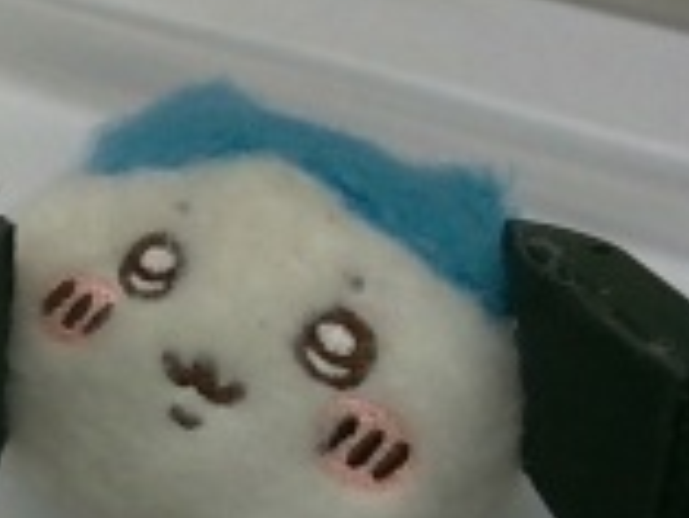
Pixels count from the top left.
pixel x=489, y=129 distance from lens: 15.1 cm
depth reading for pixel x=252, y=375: 8.2 cm
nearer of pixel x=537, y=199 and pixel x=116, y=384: Pixel x=116, y=384
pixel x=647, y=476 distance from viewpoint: 7.6 cm
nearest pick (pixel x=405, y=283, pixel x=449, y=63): Pixel x=405, y=283
